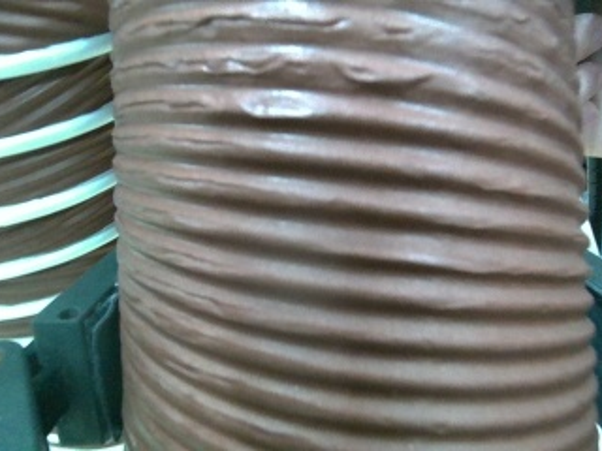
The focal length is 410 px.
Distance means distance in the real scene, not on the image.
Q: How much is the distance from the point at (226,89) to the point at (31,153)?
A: 6.1 centimetres.
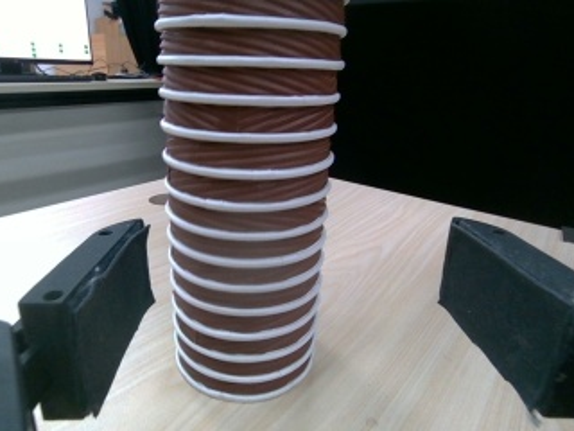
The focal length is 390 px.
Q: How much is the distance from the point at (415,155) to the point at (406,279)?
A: 61.0 centimetres.
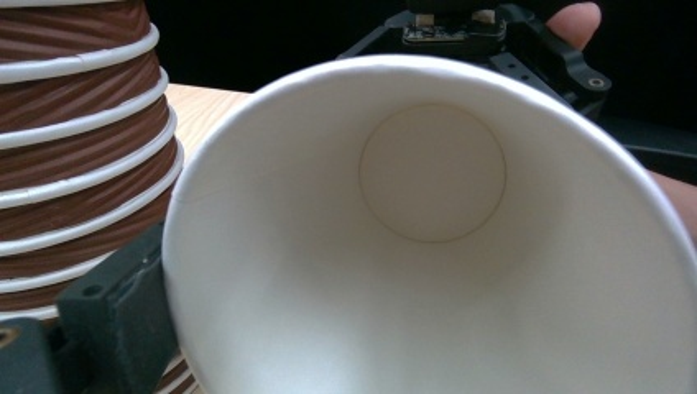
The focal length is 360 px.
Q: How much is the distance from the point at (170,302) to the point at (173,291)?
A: 0.3 centimetres.
